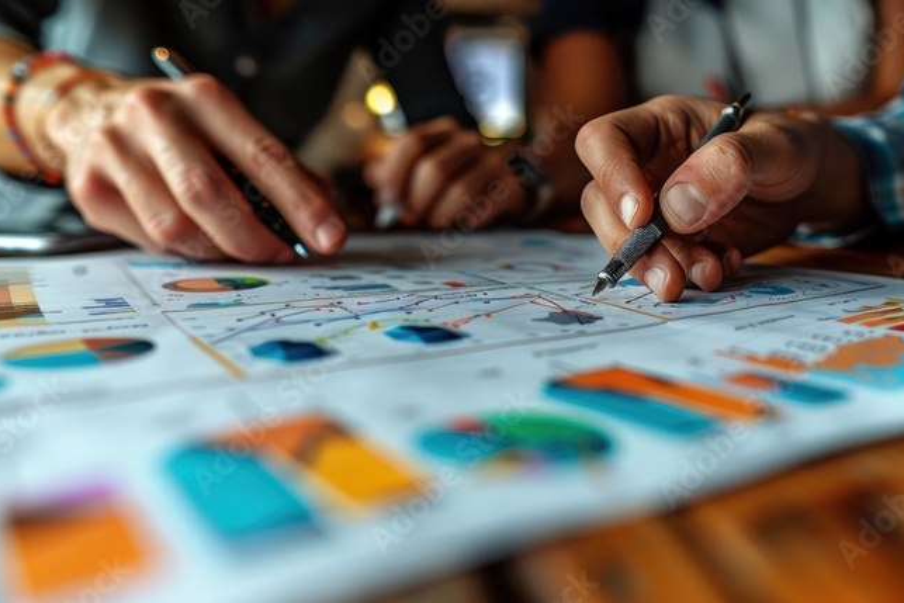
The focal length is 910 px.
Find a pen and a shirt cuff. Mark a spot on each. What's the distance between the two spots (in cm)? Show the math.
Pen: pixel (236, 176), depth ≈ 43.4 cm
Shirt cuff: pixel (882, 170), depth ≈ 52.6 cm
Difference across the image ≈ 33.9 cm
Depth difference = 52.6 - 43.4 = 9.2 cm
Total distance = √(difference across the image² + depth difference²) = √(33.9² + 9.2²) = 35.1 cm
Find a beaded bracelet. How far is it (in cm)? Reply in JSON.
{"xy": [11, 104], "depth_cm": 50.1}
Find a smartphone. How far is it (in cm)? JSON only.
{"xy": [0, 242], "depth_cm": 47.4}
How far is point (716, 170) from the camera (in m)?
0.355
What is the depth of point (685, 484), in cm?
19.8
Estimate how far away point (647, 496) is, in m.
0.193
